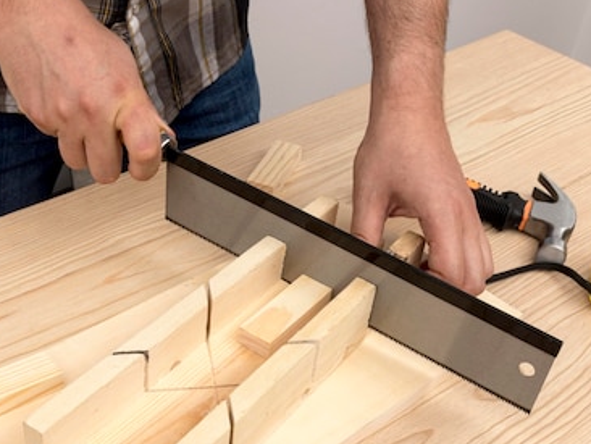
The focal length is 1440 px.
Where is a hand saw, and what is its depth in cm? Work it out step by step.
Location: (349, 259)
Edges: (168, 171), (546, 375)
Size in the image = √((546 − 168)² + (375 − 171)²) = 430 px
Physical size ≈ 30.4 cm
Distance from the camera = focal length × physical size ÷ size in the image = 1440 × 30.4 ÷ 430 = 101.8 cm
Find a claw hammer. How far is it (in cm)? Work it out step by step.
Location: (532, 215)
Edges: (467, 183), (570, 231)
Size in the image = √((570 − 467)² + (231 − 183)²) = 114 px
Physical size ≈ 9.5 cm
Distance from the camera = focal length × physical size ÷ size in the image = 1440 × 9.5 ÷ 114 = 120.0 cm
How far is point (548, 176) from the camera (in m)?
1.273
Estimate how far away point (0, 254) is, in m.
1.111
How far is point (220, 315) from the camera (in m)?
1.024
